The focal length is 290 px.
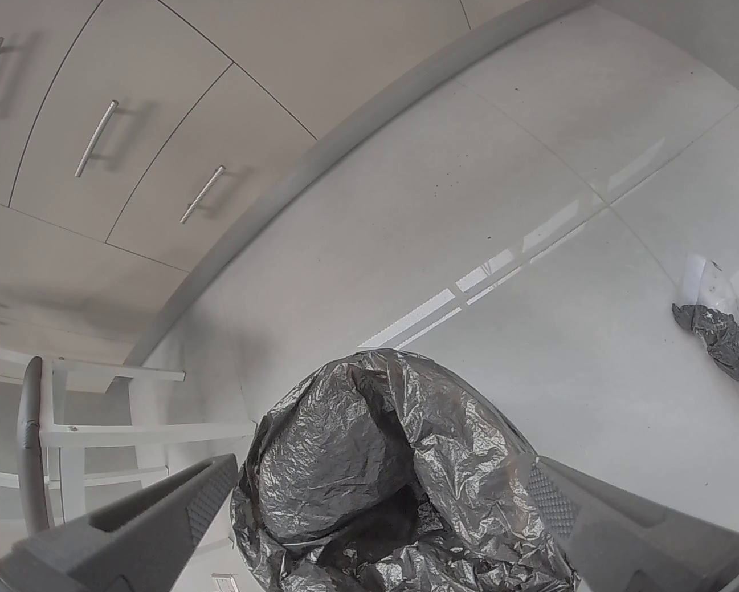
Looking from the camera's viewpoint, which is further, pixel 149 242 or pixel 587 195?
pixel 149 242

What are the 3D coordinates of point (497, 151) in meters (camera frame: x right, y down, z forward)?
(0.229, -0.262, 0.480)

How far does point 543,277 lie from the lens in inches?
15.52

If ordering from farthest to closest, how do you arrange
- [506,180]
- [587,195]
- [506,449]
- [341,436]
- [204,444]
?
[204,444], [506,180], [587,195], [341,436], [506,449]

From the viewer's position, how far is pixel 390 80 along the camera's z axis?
499mm

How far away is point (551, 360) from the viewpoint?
36.2cm

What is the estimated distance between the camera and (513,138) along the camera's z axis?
0.471 metres

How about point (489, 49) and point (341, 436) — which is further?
point (489, 49)

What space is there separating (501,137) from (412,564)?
2.048ft

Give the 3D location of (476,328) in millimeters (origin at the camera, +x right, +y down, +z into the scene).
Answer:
(160, 48, 426)

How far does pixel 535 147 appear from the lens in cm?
44.6

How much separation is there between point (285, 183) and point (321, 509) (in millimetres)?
646

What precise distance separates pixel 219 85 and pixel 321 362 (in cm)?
51.5

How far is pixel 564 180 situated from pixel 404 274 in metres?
0.312

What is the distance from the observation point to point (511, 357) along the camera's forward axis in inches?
15.35

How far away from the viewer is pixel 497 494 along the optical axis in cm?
14.0

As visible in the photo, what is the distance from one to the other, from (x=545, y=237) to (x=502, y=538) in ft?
1.337

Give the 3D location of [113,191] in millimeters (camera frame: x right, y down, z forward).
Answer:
(-477, -201, 431)

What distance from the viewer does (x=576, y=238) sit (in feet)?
1.253

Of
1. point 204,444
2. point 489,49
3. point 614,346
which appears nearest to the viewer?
point 614,346

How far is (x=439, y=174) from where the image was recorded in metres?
0.527

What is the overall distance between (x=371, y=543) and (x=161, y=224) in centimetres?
66.7
